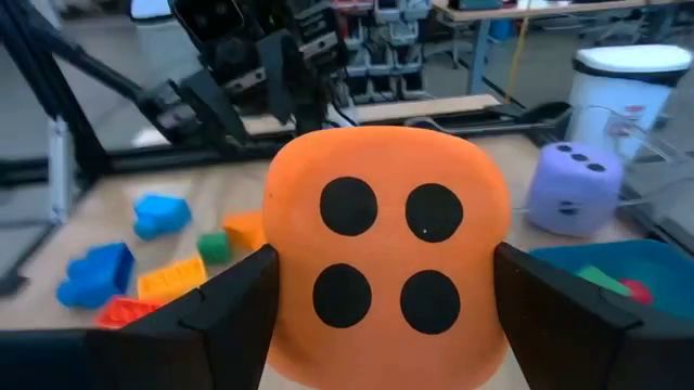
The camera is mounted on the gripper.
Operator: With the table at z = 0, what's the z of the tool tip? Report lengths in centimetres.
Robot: 20.5
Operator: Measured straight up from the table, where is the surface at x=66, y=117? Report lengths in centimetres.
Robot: 11.3
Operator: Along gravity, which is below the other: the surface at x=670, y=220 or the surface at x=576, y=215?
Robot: surface at x=670, y=220
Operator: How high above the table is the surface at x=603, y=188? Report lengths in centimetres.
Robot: 5.9
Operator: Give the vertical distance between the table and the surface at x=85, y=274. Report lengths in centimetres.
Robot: 3.3
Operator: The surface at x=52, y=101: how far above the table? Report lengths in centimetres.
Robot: 13.9
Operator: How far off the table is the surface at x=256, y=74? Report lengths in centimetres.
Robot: 19.9
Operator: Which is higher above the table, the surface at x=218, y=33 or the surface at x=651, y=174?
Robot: surface at x=218, y=33
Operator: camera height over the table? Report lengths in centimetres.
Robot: 28.6
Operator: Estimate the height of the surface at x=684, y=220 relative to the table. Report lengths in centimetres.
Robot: 0.0
